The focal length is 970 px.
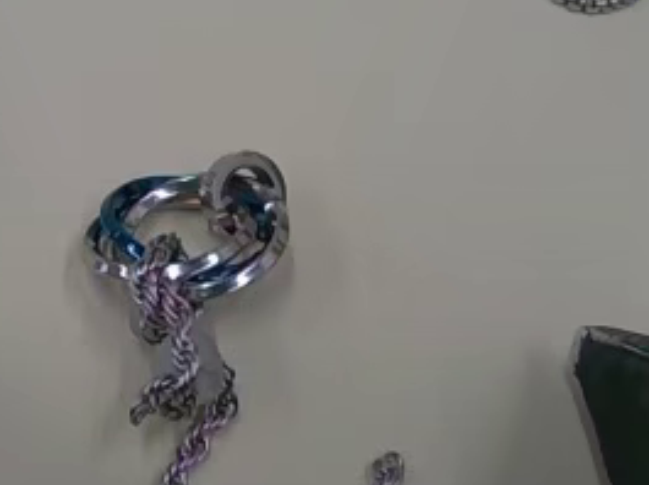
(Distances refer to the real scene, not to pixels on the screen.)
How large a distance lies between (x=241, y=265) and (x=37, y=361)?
2.5 cm

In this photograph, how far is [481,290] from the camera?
0.12 m

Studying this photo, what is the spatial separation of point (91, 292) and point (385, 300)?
0.04 meters

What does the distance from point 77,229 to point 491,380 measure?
0.05 m

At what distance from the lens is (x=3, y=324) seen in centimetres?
10.6

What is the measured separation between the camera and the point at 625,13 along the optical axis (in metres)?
0.16

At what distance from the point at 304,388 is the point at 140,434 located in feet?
0.06

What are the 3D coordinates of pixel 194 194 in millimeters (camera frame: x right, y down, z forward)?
(-16, -6, 119)

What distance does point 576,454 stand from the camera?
108 mm

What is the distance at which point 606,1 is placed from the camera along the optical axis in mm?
162

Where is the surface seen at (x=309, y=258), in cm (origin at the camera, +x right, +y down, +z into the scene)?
(-0.2, 0.2, 11.9)

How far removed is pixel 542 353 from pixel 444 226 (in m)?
0.02

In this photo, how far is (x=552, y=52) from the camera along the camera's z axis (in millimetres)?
153

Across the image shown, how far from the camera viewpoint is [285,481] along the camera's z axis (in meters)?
0.10

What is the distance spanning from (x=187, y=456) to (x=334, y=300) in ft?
0.09

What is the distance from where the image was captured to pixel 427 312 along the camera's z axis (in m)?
0.12

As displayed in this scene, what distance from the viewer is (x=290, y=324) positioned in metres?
0.11

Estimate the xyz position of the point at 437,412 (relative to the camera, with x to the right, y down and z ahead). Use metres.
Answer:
(0.012, 0.019, 0.108)
